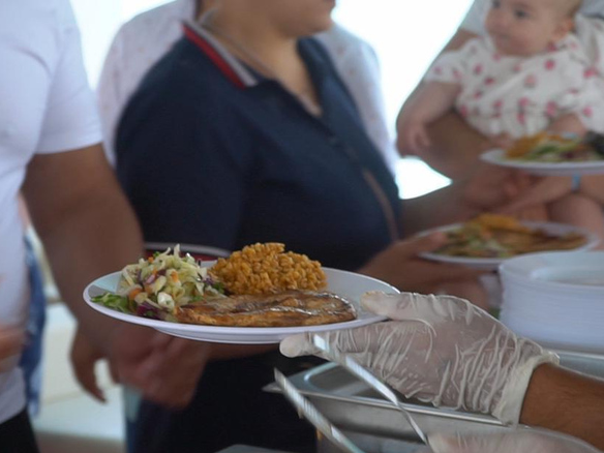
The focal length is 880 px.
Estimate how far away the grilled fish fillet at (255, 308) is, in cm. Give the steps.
Edge pixels: (175, 314), (353, 306)
Real size ≈ 16.9 cm
Size in the image = √((353 - 175)² + (314 - 306)²) = 178 px
Depth = focal length · real size / size in the image = 880 · 16.9 / 178 = 83.6 cm
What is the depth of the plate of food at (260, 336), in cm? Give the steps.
Edge pixels: (82, 296), (399, 292)
Real size ≈ 31.3 cm
Size in the image = √((399 - 82)² + (296 - 292)²) = 317 px
Depth = focal length · real size / size in the image = 880 · 31.3 / 317 = 86.9 cm
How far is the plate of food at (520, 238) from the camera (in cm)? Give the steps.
Edge pixels: (435, 230), (596, 245)
Real size ≈ 33.2 cm
Size in the image = √((596 - 435)² + (245 - 230)²) = 162 px
Depth = focal length · real size / size in the image = 880 · 33.2 / 162 = 180.3 cm
